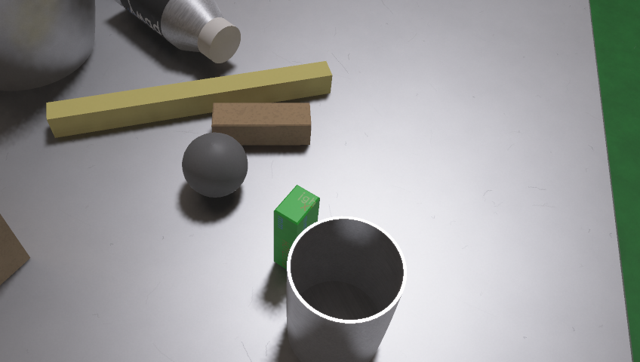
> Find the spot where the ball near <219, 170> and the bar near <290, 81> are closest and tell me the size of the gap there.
approx. 4.4 centimetres
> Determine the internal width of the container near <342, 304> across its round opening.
approx. 5.1 centimetres
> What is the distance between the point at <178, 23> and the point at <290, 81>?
approx. 9.1 centimetres
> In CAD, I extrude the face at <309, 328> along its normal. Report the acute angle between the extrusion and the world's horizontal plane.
approx. 0 deg
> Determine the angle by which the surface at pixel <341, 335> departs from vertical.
approx. 0 deg
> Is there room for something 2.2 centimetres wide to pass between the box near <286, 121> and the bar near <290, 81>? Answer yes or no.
no
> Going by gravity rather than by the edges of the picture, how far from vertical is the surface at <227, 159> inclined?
approx. 52 deg
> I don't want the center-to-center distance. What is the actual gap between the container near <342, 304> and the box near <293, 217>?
approx. 1.2 centimetres
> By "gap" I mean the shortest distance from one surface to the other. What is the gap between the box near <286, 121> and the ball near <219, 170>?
approx. 1.2 centimetres
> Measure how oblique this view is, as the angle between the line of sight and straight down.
approx. 37 deg
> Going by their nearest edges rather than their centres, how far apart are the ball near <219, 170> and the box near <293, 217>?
approx. 4.3 centimetres
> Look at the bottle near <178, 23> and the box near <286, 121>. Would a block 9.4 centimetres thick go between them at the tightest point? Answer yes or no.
no
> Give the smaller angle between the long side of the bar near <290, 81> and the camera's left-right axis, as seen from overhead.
approx. 16 deg
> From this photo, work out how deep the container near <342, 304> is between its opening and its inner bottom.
approx. 6.2 centimetres
